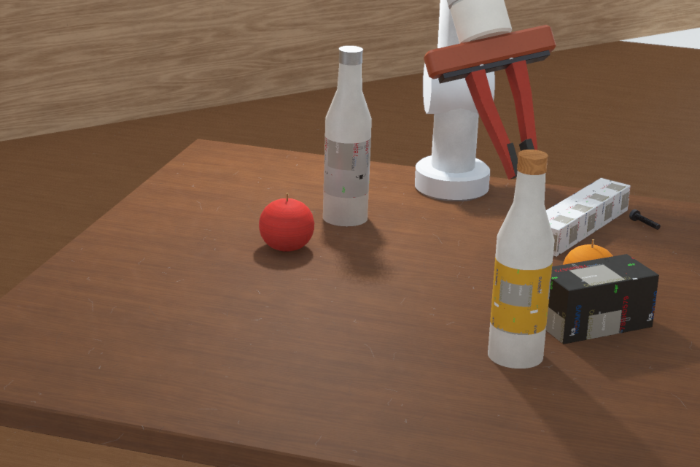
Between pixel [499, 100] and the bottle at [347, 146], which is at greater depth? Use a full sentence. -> Of pixel [499, 100] and the bottle at [347, 146], the one farther from the camera is pixel [499, 100].
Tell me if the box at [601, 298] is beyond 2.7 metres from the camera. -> Nope
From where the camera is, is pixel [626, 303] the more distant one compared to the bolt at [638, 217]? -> Nope
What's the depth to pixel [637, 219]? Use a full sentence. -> Along the camera's viewing axis, pixel [637, 219] is 1.90 metres out.
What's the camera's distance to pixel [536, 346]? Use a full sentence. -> The camera is separated from pixel [536, 346] by 1.50 metres.
